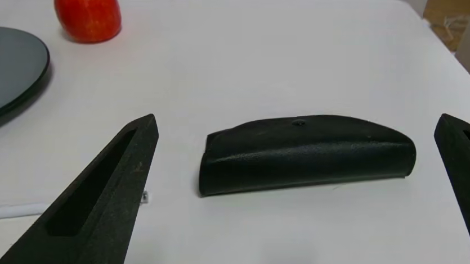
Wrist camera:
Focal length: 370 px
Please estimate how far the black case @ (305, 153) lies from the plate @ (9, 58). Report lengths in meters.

0.368

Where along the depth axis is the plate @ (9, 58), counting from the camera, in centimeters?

42.0

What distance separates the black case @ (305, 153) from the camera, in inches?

11.3

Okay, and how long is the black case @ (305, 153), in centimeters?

17.2

